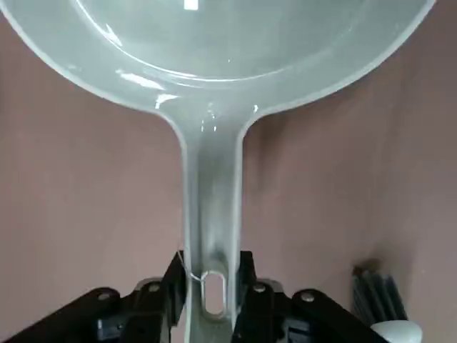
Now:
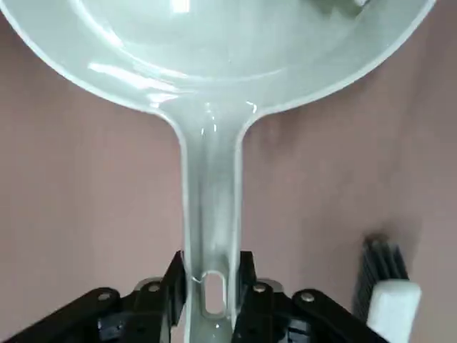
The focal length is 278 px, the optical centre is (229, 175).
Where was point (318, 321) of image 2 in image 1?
on the gripper
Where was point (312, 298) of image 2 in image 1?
on the gripper
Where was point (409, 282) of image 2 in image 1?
[408, 322]
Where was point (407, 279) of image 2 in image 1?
[405, 317]
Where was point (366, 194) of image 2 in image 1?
[352, 220]
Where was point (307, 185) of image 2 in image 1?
[285, 213]
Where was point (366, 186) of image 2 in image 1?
[351, 211]
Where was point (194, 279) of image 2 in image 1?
moved
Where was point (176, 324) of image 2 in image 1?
on the gripper
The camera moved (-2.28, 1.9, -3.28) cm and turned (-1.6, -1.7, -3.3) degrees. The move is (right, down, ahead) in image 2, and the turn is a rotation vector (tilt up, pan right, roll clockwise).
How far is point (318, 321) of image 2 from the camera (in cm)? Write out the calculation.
Match in image 1: it moves with the camera, so can't triangulate
Estimated depth ≈ 9.0 cm
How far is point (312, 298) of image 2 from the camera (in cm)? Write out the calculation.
Match in image 1: it moves with the camera, so can't triangulate
Estimated depth ≈ 10.0 cm
